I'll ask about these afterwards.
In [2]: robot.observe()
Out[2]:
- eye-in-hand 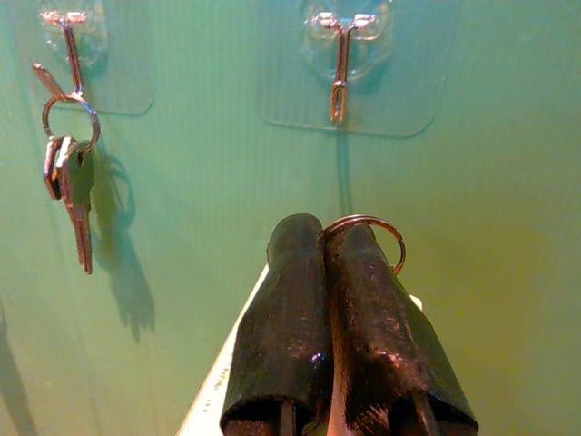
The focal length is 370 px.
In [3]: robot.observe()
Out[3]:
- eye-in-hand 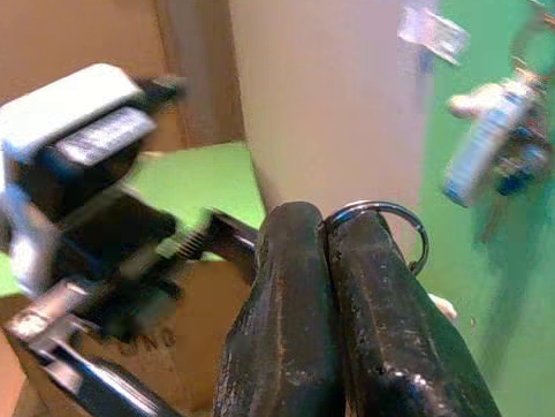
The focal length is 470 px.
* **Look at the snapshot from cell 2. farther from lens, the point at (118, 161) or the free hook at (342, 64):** The point at (118, 161)
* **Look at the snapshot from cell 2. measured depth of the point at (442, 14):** 9.9 cm
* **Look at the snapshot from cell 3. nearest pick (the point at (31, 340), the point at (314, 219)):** The point at (314, 219)
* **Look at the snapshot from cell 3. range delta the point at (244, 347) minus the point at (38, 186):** -8.7 cm
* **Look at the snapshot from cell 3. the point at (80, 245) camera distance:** 16.7 cm
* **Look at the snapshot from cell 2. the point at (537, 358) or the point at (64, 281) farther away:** The point at (64, 281)
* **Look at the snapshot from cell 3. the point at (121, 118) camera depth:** 15.3 cm
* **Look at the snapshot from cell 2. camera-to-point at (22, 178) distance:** 16.3 cm
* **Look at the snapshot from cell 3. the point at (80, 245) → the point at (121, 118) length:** 5.0 cm
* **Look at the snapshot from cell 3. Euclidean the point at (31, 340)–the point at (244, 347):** 12.2 cm
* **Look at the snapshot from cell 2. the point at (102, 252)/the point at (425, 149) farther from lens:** The point at (102, 252)
